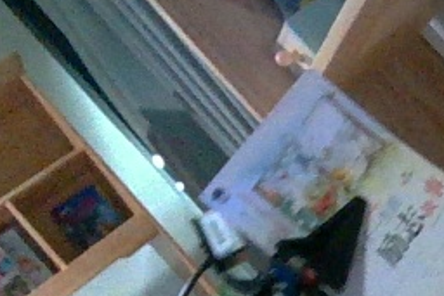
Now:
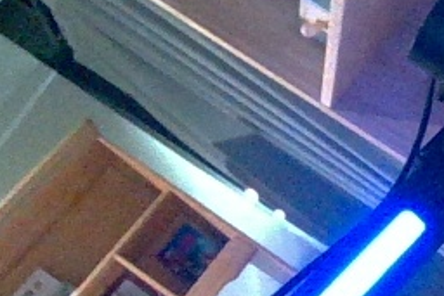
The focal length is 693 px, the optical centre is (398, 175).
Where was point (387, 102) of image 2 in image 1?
hidden
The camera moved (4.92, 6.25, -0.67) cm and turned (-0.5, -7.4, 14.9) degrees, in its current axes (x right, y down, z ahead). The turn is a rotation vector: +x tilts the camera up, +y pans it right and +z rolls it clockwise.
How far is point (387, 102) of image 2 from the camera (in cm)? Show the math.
In image 1: hidden, so can't triangulate
Depth ≈ 96.1 cm
